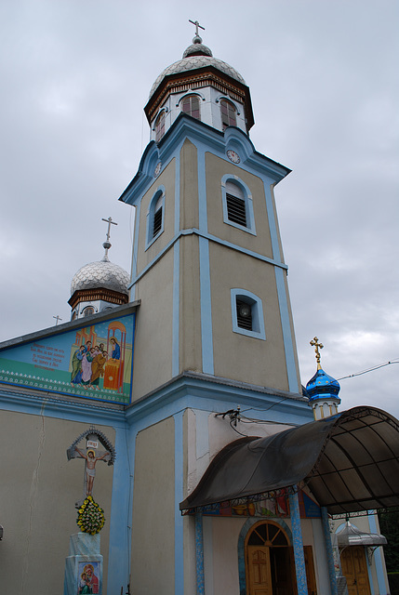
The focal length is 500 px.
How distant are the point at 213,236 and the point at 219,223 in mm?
604

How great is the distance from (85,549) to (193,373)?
12.0 feet

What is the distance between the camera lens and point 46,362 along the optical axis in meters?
11.4

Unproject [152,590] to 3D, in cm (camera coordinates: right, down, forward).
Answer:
(-87, 536, 922)

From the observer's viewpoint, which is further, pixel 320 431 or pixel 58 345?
pixel 58 345

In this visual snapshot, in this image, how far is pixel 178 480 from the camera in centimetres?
932

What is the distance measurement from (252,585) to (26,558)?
14.1ft

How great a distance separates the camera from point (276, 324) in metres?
12.5

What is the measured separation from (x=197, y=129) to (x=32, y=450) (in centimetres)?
906

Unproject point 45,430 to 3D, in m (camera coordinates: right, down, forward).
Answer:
(-3.29, 2.84, 10.76)

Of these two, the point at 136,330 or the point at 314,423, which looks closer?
the point at 314,423

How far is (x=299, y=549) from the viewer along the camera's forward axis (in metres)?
7.45

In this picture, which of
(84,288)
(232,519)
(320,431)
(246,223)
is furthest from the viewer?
(84,288)

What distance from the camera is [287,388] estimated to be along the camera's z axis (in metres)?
11.7

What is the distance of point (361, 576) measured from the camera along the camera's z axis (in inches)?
638

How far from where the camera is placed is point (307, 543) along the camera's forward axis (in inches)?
394

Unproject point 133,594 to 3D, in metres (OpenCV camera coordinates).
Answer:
(-1.28, 5.78, 9.81)

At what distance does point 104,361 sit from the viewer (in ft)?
40.2

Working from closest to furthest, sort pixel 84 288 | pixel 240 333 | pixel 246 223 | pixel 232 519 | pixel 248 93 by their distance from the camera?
1. pixel 232 519
2. pixel 240 333
3. pixel 246 223
4. pixel 248 93
5. pixel 84 288

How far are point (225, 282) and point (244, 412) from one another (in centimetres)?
318

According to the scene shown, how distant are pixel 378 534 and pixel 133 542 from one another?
10.0m

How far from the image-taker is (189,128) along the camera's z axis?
13609 mm

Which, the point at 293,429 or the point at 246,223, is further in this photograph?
the point at 246,223
